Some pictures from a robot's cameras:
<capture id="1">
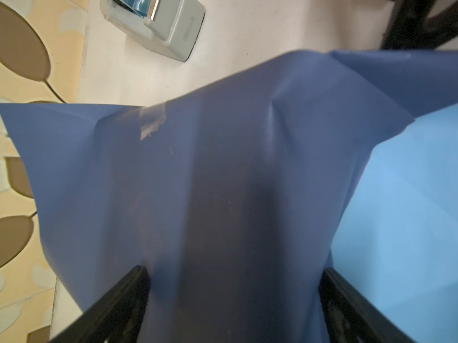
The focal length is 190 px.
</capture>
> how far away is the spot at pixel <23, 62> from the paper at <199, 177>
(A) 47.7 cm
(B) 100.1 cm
(A) 47.7 cm
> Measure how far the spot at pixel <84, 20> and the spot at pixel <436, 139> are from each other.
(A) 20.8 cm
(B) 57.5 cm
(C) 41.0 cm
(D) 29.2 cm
(B) 57.5 cm
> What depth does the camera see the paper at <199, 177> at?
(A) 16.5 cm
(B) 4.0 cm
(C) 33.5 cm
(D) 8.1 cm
(D) 8.1 cm
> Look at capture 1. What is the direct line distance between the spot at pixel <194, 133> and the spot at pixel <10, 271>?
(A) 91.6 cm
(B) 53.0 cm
(B) 53.0 cm
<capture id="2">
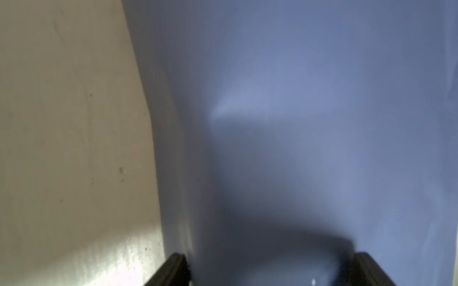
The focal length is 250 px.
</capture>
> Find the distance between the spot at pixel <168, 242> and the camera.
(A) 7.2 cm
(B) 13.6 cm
(B) 13.6 cm
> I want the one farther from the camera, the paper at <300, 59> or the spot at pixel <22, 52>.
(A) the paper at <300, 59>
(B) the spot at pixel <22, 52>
(B) the spot at pixel <22, 52>
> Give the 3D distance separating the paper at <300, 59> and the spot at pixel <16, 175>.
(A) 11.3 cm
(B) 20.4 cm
(A) 11.3 cm
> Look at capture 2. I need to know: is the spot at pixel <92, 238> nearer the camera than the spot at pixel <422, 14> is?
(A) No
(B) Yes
(A) No
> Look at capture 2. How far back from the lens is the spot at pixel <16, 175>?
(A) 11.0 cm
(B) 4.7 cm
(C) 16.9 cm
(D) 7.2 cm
(A) 11.0 cm
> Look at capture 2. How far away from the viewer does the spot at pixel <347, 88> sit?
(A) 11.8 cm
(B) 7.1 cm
(B) 7.1 cm
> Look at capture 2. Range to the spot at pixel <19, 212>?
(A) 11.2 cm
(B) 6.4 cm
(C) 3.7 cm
(A) 11.2 cm
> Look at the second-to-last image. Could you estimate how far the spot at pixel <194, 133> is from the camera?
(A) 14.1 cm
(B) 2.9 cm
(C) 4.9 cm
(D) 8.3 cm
(D) 8.3 cm
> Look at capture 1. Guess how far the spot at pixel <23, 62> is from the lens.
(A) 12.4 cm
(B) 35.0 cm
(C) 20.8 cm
(B) 35.0 cm
